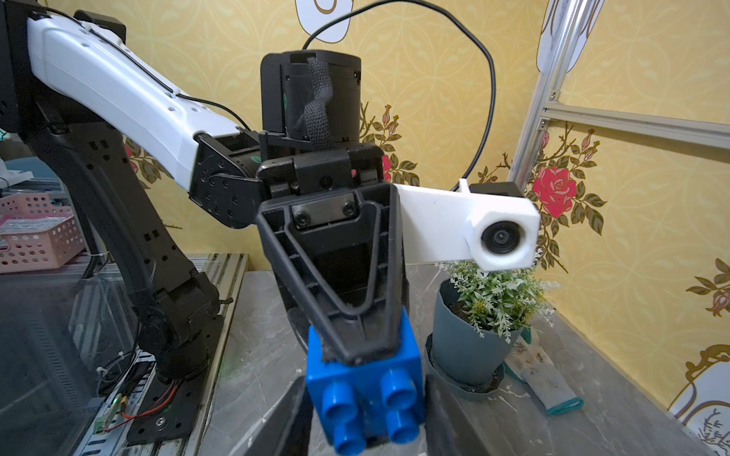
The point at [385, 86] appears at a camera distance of 638 mm.
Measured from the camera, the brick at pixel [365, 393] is 80 mm away.
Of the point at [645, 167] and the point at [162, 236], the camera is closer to the point at [162, 236].
